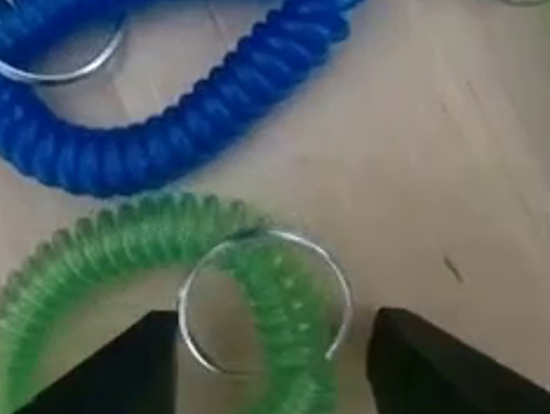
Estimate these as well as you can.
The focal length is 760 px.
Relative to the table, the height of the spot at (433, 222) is 0.0 inches.
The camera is 4.3 inches above the table.
